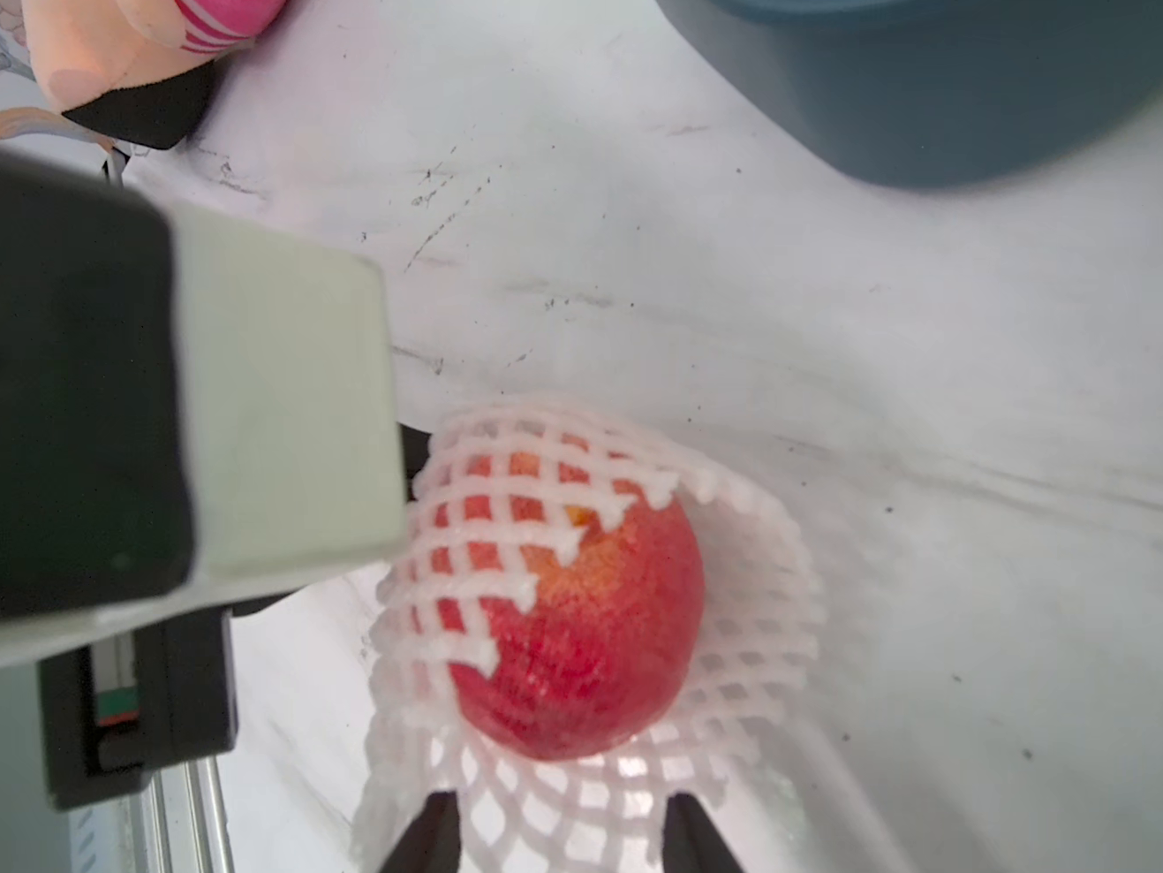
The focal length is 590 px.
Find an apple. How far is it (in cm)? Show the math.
Position in the image: (592, 634)
Edges: (533, 548), (644, 727)
Apparent span = sqrt((644 - 533)^2 + (727 - 548)^2) = 211 px
Real span ≈ 3.7 cm
Distance = focal length * real span / apparent span = 590 * 3.7 / 211 = 10.3 cm
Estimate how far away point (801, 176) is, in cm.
15.1
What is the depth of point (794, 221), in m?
0.150
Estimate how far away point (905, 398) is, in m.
0.128
